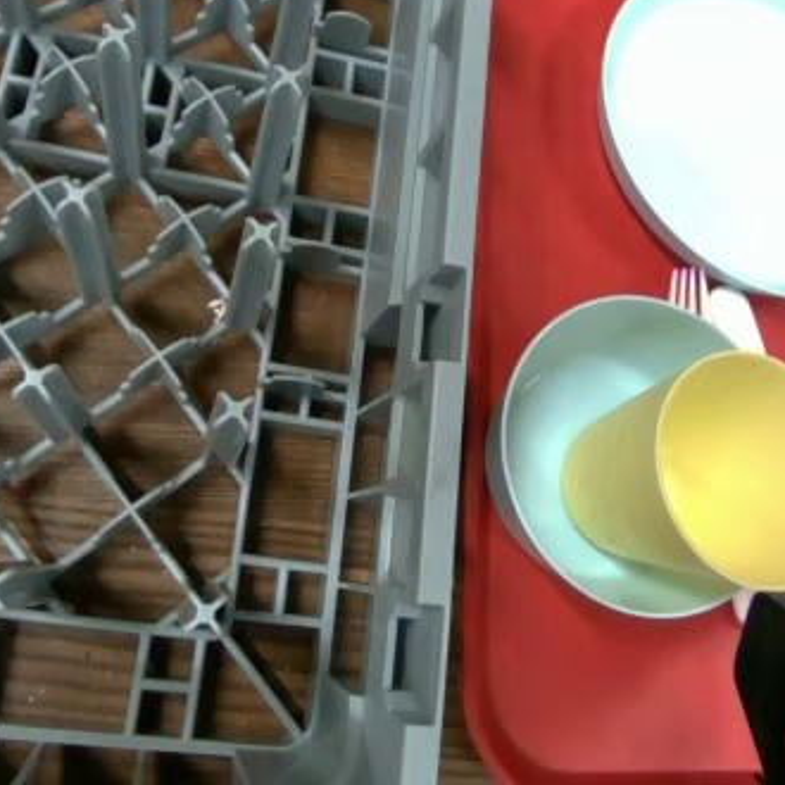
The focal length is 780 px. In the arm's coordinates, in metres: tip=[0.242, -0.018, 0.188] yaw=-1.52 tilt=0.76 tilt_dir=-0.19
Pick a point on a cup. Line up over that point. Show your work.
Cup: at (710, 472)
Spot straight below the gripper: (245, 594)
Error right in the picture ≈ 0.168 m
Error up in the picture ≈ 0.046 m
Picture right, in the arm's axes = (cos(yaw), sin(yaw)) = (cos(-1.52), sin(-1.52)) = (0.051, -0.999)
Picture up, in the arm's axes = (-sin(yaw), cos(yaw)) = (0.999, 0.051)
Move = error right · picture right + error up · picture up = 0.168 · (0.051, -0.999) + 0.046 · (0.999, 0.051) = (0.055, -0.165) m
Target = tip + move = (0.242, -0.018) + (0.055, -0.165) = (0.297, -0.183) m
Length of the move = √(0.055² + (-0.165)²) = 0.174 m
Lined up before moving (within 0.02 m)? 0.174 ≥ 0.02, so no
